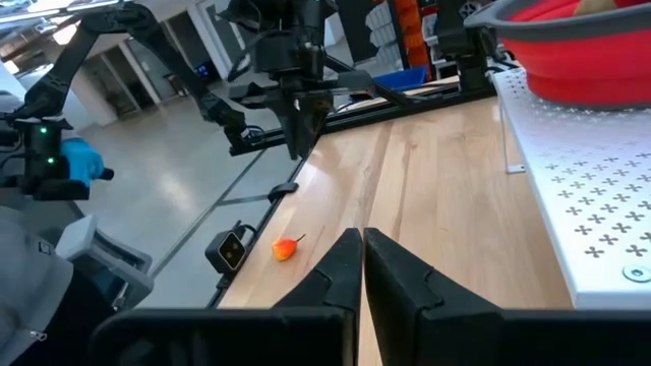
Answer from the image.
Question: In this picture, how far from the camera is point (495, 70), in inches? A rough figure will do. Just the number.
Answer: 24

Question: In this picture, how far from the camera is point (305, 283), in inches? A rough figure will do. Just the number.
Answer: 3

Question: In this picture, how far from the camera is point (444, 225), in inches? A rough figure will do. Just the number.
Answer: 16

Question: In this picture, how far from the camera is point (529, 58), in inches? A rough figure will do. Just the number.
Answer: 10

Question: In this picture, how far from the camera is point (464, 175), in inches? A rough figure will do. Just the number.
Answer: 19

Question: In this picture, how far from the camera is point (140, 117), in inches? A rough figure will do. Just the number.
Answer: 230

